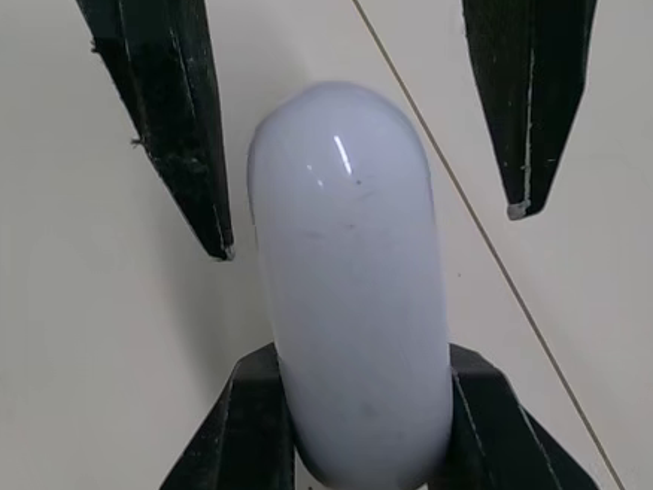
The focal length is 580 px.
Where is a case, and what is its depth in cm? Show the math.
Location: (349, 298)
Edges: (268, 303), (442, 279)
Size in the image = √((442 − 268)² + (303 − 279)²) = 176 px
Physical size ≈ 2.1 cm
Depth = focal length × physical size / size in the image = 580 × 2.1 / 176 = 6.9 cm
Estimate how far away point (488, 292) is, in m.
0.218
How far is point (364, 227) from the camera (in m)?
0.064
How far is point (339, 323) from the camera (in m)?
0.066
